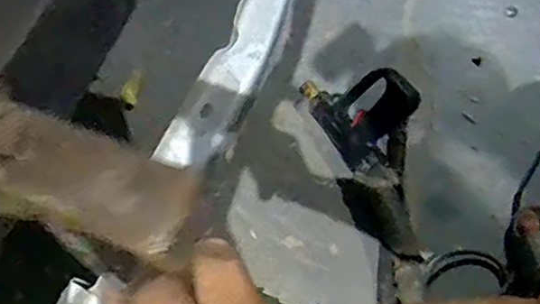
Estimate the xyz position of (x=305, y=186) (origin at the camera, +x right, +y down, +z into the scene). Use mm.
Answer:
(54, 52, 839)

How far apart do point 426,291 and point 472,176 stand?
0.21 m

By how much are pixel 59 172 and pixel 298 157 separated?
28.86 inches

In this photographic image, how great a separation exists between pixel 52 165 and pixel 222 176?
71.3cm

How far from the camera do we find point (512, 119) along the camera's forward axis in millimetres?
869

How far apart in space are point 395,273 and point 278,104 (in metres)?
0.33

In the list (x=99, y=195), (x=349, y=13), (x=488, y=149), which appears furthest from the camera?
(x=349, y=13)

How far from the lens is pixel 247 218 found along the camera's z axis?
2.694ft

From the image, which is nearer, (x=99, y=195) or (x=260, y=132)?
(x=99, y=195)

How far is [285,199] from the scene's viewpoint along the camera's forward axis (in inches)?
32.87

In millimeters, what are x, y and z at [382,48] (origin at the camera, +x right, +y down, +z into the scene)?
(186, -172, 908)

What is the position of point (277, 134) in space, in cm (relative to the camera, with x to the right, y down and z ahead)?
(1.3, -2.7, 87.1)

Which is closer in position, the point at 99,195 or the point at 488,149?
the point at 99,195

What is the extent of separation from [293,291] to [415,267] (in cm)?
17.6

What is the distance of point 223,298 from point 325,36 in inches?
30.11

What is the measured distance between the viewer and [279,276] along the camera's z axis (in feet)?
2.58

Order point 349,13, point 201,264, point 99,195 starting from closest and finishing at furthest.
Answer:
point 99,195 → point 201,264 → point 349,13

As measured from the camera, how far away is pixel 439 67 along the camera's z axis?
0.90 metres

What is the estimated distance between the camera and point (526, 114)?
866 mm

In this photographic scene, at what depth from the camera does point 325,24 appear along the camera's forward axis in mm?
963

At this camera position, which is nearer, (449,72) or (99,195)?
(99,195)

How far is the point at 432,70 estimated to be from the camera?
2.935 ft

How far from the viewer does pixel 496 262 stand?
0.74m
